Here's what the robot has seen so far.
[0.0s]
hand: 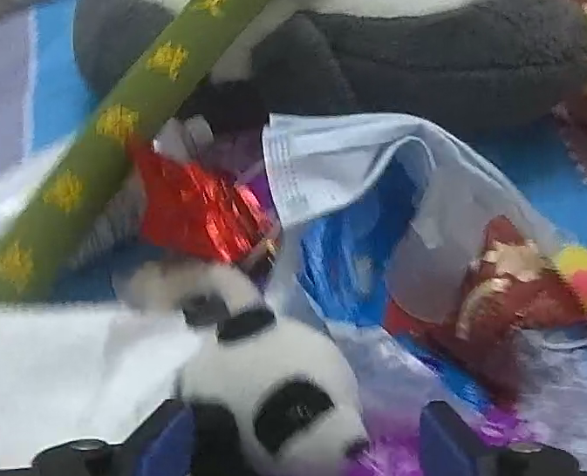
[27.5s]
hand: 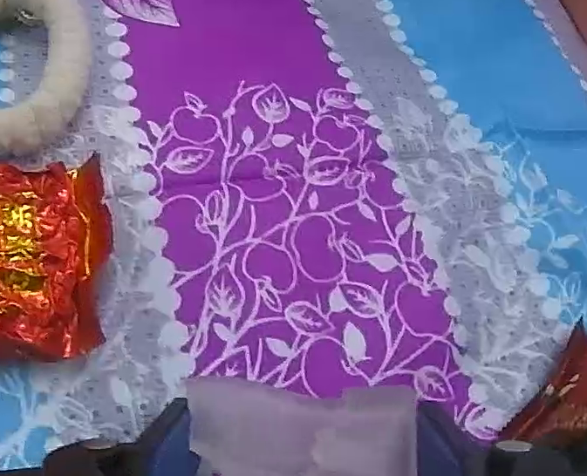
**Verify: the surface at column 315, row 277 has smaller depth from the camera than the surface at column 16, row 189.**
No

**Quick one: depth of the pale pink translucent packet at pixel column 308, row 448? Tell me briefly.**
0.147 m or so.

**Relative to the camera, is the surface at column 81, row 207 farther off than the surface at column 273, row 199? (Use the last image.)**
No

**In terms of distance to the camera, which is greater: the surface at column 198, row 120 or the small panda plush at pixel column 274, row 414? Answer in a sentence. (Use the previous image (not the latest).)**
It would be the surface at column 198, row 120.

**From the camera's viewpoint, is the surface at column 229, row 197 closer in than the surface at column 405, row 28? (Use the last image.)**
Yes

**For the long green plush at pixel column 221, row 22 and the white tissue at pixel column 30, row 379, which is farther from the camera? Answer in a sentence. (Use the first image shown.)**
The long green plush lies farther out.

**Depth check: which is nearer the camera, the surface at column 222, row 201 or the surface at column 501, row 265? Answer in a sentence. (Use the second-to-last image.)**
The surface at column 501, row 265 is nearer the lens.

